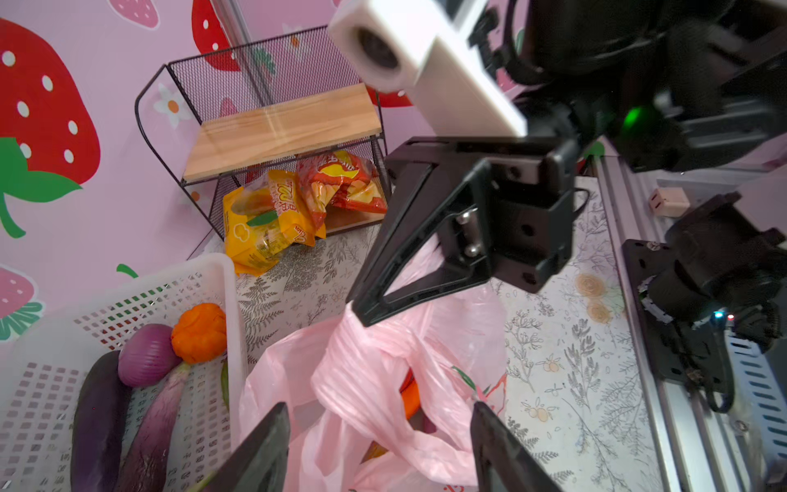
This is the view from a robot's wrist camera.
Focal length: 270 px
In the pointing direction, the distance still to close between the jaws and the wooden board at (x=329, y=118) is 40.6cm.
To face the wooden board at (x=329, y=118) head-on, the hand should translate 7.5cm to the left and 7.8cm up.
